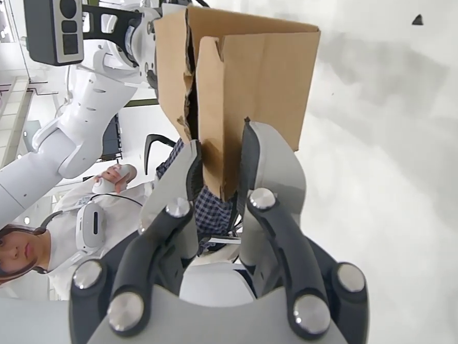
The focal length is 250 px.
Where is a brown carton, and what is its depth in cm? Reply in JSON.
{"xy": [224, 67], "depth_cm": 10.8}
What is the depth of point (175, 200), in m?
0.087
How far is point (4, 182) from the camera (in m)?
0.395
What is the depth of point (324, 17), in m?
0.236
